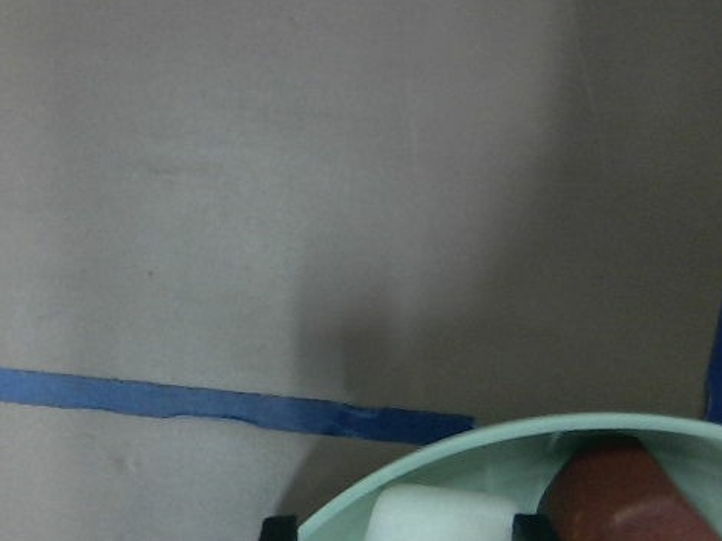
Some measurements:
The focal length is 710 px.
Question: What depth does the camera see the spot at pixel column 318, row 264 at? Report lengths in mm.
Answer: 182 mm

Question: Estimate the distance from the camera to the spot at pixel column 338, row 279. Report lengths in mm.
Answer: 182 mm

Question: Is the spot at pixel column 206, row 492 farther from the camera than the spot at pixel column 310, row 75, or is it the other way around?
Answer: the spot at pixel column 206, row 492

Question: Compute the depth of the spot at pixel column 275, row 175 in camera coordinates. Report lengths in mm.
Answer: 178 mm

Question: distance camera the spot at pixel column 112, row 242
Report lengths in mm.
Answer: 184 mm

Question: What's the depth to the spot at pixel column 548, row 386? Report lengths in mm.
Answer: 185 mm

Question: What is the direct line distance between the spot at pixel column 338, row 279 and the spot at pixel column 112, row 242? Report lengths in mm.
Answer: 59 mm

